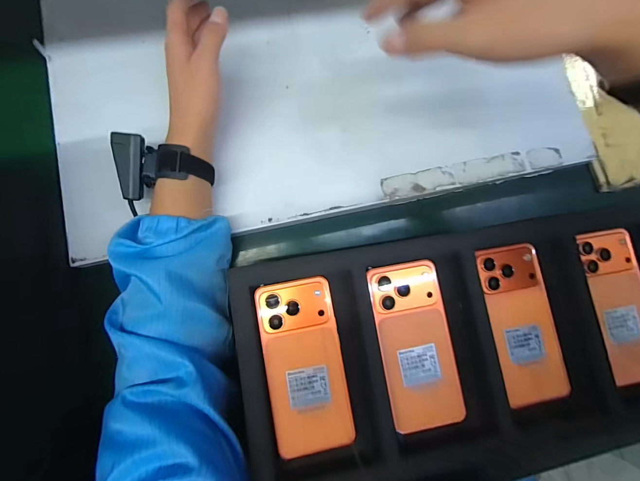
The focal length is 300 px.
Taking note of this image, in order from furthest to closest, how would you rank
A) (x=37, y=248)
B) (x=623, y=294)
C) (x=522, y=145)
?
(x=522, y=145) → (x=623, y=294) → (x=37, y=248)

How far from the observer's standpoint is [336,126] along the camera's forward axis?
40.3cm

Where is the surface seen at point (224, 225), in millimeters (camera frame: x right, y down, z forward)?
(-108, -17, 340)

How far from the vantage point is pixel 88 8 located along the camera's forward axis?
1.297ft

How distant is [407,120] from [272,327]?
0.31 metres

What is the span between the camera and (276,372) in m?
0.29

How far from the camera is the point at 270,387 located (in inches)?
11.50

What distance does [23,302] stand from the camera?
10.57 inches

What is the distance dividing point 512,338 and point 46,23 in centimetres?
67.7

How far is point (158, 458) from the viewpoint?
0.760 feet

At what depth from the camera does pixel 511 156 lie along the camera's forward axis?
0.41 m

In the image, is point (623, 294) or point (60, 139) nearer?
point (623, 294)

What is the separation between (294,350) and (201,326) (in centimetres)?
10.1

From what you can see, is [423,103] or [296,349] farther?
[423,103]

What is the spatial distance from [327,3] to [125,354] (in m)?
0.49

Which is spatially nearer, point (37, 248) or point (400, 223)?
point (37, 248)

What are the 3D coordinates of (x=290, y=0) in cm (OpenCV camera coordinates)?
(-4.2, -33.4, 41.9)

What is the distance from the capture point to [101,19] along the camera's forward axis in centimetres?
39.8

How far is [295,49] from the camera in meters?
0.41

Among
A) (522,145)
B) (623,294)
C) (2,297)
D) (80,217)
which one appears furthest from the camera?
(522,145)

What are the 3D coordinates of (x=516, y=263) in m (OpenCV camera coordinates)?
(0.213, 0.025, 0.326)

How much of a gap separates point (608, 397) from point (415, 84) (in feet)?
1.33

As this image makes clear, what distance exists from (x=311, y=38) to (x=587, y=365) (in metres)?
0.51
